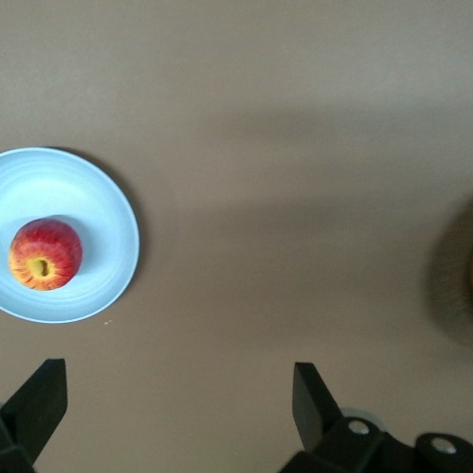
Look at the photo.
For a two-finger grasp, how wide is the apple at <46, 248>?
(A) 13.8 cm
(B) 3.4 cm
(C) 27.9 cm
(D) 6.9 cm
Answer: (D) 6.9 cm
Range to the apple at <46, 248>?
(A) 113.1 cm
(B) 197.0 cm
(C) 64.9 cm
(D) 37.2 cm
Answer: (D) 37.2 cm
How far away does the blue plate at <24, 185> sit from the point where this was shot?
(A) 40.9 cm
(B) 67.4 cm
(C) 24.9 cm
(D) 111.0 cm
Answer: (A) 40.9 cm
